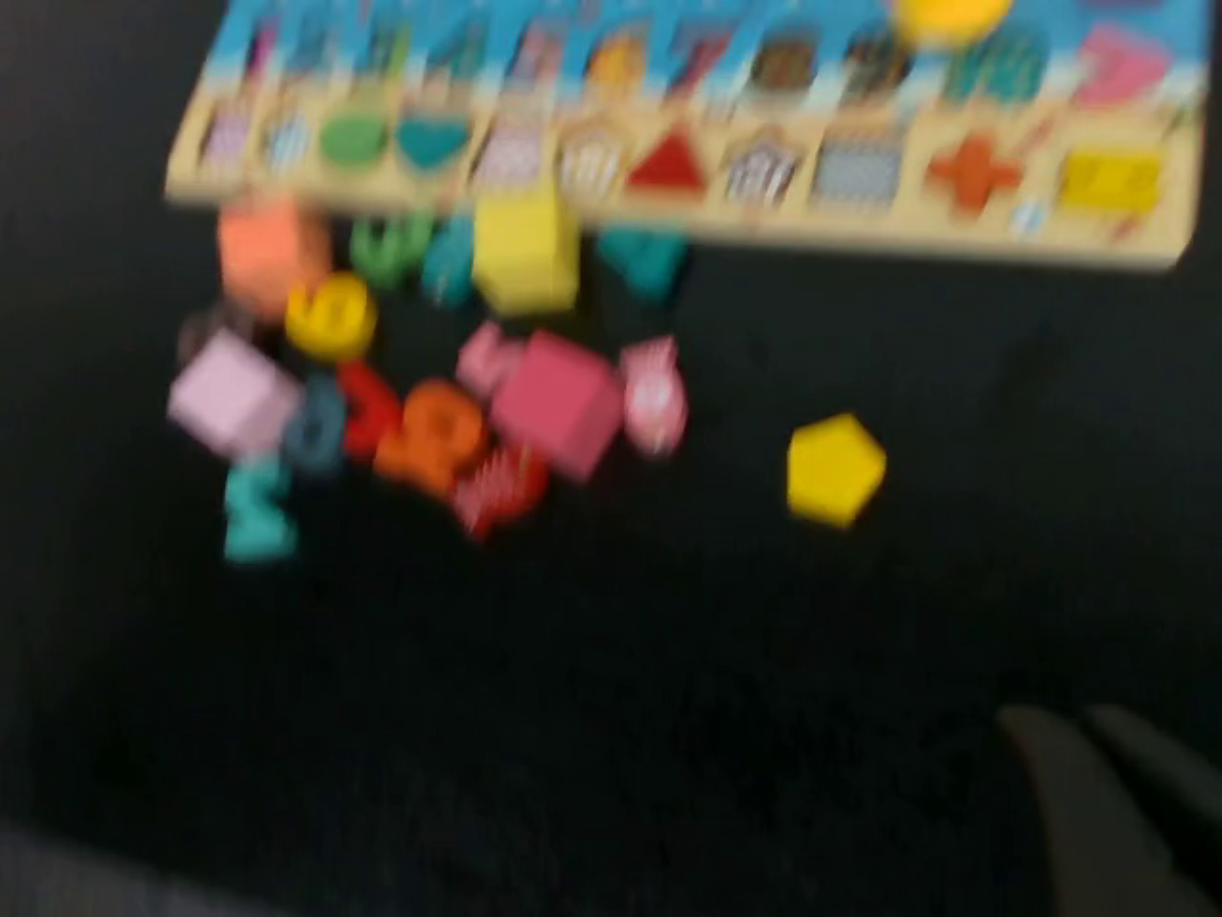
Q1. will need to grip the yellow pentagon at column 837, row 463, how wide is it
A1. 0.033 metres

